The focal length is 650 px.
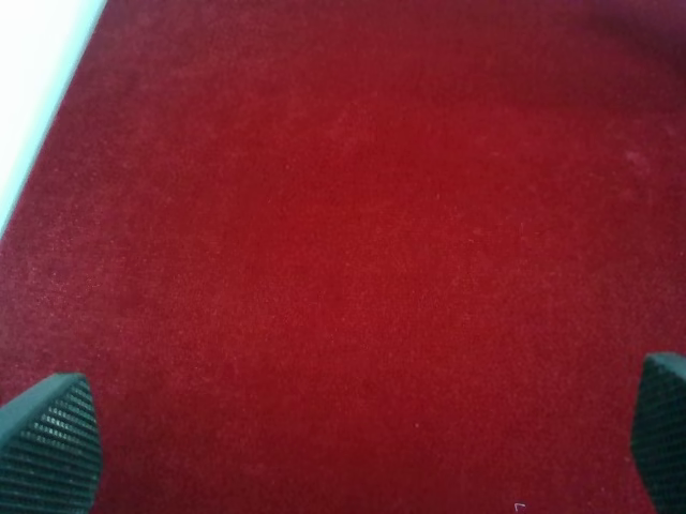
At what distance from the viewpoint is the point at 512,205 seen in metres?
0.45

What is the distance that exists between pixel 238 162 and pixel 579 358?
0.861 ft

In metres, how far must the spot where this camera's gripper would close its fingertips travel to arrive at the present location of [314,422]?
0.25

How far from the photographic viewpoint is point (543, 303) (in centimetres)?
40.6

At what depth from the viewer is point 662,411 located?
114 millimetres

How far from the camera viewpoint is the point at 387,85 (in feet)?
1.69

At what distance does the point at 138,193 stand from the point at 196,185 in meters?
0.04

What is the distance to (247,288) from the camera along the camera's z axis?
0.41m

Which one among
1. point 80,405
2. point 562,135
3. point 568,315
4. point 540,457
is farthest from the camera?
point 562,135

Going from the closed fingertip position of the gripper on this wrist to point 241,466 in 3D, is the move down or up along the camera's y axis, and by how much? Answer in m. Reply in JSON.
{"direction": "down", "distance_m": 0.083}

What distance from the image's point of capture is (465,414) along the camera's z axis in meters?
0.37

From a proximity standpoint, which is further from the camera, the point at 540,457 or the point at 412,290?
the point at 412,290

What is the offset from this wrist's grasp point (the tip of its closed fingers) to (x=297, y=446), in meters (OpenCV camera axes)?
(-0.030, 0.074, 0.236)

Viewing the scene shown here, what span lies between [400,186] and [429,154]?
0.04 meters

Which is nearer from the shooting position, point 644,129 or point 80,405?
point 80,405

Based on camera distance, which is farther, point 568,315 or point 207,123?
point 207,123

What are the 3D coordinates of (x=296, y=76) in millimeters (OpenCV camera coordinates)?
(-39, -144, 519)

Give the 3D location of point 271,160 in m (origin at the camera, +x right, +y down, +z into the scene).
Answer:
(-0.054, -0.071, 0.470)

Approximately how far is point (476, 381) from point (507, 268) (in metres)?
0.08

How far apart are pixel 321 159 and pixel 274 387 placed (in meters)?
0.18

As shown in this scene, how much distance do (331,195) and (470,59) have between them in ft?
0.58

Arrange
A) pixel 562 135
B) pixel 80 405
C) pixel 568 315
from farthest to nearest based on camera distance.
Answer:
pixel 562 135
pixel 568 315
pixel 80 405

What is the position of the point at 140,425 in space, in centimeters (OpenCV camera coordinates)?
(-11.3, 9.2, 36.2)

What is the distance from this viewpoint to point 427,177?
18.19 inches

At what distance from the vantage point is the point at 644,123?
49.2 centimetres

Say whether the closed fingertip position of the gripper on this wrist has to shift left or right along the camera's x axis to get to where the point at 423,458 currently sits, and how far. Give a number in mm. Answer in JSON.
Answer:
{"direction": "right", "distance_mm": 38}

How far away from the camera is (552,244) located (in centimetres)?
43.0
